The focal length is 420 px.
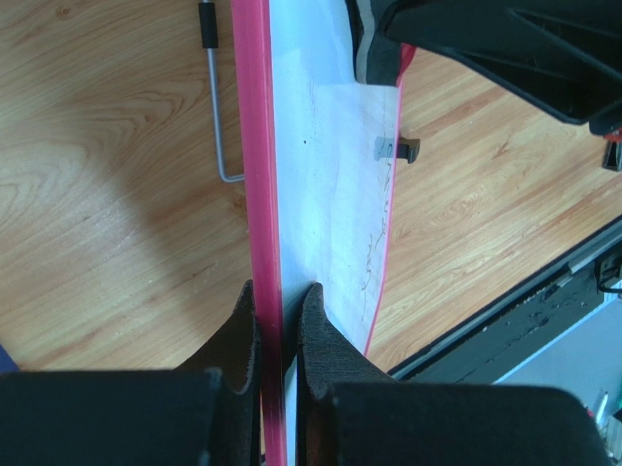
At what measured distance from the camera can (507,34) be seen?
14.6cm

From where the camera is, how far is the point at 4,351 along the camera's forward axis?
0.947 ft

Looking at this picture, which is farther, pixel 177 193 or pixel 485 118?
pixel 485 118

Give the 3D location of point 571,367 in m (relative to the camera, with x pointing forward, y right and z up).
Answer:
(0.735, 0.441, -0.228)

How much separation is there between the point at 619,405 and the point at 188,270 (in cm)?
98.5

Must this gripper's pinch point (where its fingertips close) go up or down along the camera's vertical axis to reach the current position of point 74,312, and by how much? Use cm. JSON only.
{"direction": "down", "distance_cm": 4.0}

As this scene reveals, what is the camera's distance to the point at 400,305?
475mm

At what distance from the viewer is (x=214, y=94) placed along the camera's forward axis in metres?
0.290

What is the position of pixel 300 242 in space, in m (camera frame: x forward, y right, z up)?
(0.119, -0.003, -0.003)

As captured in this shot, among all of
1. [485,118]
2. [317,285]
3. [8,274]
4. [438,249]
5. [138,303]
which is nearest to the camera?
[317,285]

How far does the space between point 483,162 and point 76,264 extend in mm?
390

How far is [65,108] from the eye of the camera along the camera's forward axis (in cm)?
25.2

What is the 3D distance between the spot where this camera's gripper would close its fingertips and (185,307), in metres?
0.225

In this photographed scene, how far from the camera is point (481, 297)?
54.1 cm

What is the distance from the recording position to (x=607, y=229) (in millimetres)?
612

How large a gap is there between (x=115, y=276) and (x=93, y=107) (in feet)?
0.409

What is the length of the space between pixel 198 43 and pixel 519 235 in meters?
0.430

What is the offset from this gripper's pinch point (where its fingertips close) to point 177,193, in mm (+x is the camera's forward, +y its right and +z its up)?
(158, -89, 50)

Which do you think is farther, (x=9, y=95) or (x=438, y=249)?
(x=438, y=249)

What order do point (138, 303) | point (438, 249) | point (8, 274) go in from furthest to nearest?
point (438, 249)
point (138, 303)
point (8, 274)

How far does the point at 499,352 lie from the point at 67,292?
0.554 m

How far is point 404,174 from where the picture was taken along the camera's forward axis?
401 mm

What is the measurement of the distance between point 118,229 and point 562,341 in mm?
679

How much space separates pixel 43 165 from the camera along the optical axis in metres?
0.258

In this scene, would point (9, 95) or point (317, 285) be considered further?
point (9, 95)

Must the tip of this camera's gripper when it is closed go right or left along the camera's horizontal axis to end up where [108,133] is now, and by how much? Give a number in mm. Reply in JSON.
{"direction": "left", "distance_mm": 123}

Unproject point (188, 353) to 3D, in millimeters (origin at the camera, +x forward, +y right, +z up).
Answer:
(369, -110, -108)
